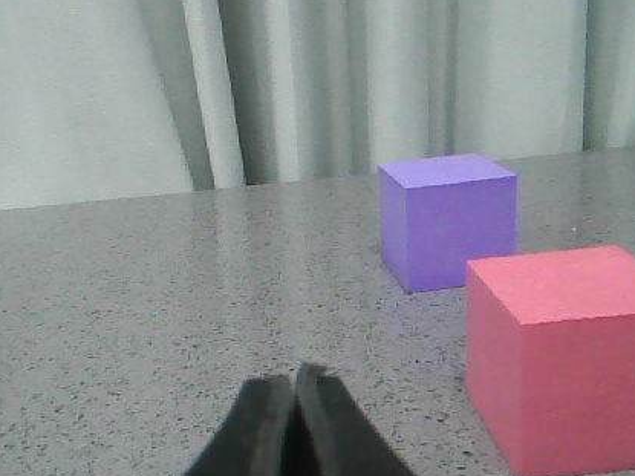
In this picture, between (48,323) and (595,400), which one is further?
(48,323)

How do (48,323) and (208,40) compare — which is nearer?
(48,323)

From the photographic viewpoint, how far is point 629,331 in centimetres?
24.0

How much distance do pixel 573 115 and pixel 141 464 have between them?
0.532m

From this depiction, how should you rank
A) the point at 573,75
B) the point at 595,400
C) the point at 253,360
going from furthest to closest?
the point at 573,75
the point at 253,360
the point at 595,400

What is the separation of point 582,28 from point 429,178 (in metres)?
0.333

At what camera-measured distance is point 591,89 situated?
2.281 ft

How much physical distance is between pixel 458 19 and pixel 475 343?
17.77 inches

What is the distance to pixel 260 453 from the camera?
9.1 cm

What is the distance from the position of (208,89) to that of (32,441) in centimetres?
38.9

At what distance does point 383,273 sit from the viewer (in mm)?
440

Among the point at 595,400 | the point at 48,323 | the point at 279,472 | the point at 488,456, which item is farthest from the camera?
the point at 48,323

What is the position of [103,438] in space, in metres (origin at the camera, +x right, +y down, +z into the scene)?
(-0.085, 0.080, 0.296)

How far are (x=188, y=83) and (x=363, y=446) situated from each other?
58.1 centimetres

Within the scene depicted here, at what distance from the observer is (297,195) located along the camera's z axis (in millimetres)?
613

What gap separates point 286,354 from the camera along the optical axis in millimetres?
353

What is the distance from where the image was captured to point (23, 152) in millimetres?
623

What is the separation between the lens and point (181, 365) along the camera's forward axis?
13.72 inches

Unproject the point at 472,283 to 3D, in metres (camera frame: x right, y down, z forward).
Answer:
(0.059, 0.017, 0.287)

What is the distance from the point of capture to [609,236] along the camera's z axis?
1.548 ft

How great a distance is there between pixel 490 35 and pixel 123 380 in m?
0.465

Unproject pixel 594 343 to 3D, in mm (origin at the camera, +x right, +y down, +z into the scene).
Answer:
(87, 33, 241)
